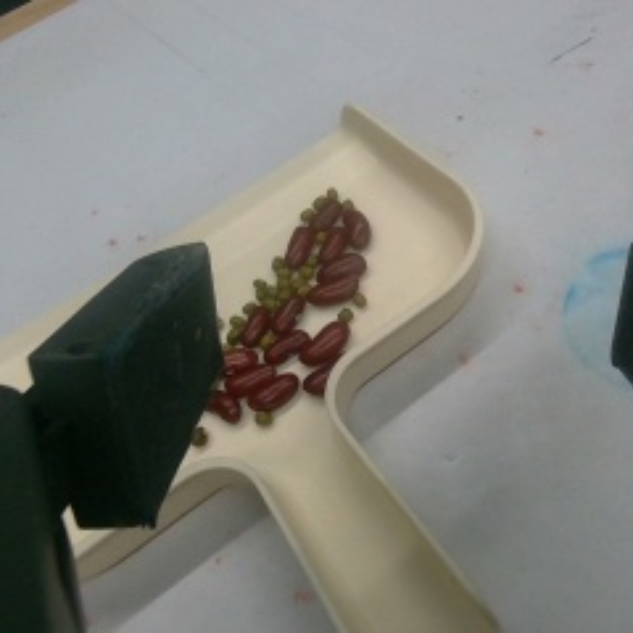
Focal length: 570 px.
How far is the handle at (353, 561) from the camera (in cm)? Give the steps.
Physical size ≈ 2.8 cm
Opposite edges: (318, 590), (411, 516)
Size in the image = sqrt((411 - 318)^2 + (590 - 516)^2) = 119 px
Distance from the camera = focal length * physical size / size in the image = 570 * 2.8 / 119 = 13.4 cm
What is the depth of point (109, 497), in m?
0.075
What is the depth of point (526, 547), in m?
0.134
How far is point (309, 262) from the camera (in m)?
0.191
